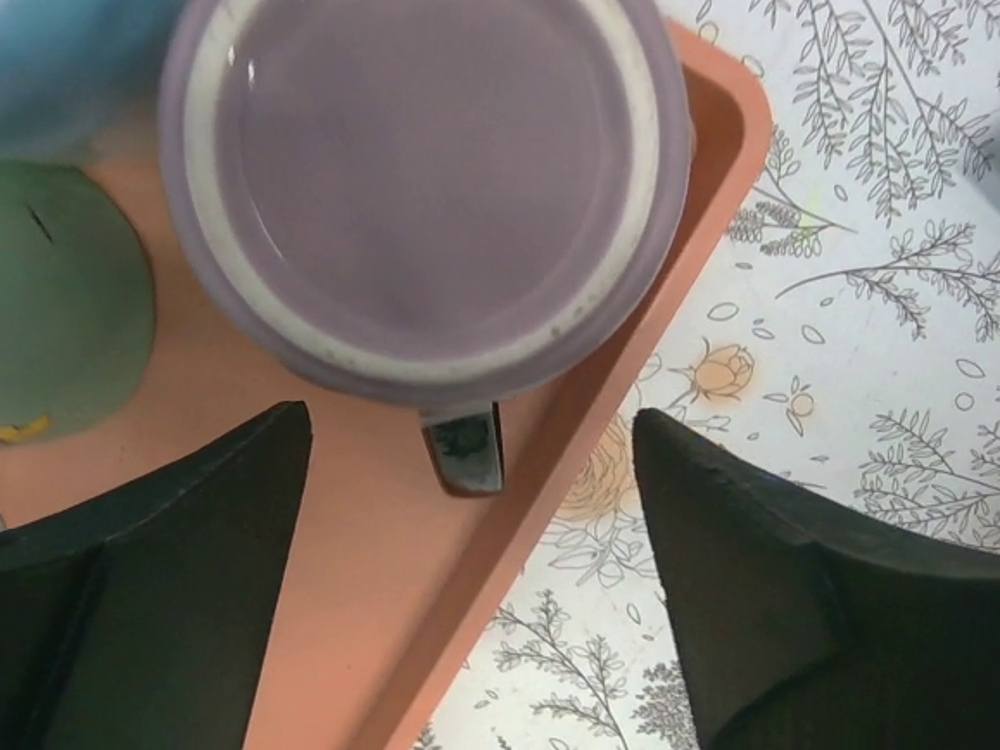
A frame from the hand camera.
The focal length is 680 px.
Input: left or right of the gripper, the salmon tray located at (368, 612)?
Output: Left.
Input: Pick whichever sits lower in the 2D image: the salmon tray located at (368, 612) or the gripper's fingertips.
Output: The salmon tray located at (368, 612).
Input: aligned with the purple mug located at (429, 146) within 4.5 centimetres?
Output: no
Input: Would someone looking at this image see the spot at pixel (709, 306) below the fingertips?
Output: No.
